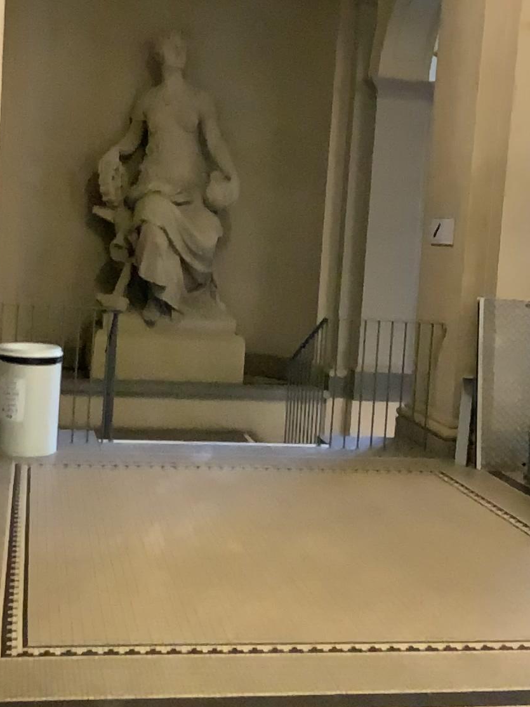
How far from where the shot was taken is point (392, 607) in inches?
179

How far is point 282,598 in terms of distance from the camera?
4.57 meters

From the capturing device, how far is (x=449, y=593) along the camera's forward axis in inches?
188

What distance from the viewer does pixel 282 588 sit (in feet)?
15.4

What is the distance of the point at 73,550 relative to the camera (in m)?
4.99

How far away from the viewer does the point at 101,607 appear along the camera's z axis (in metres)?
4.31
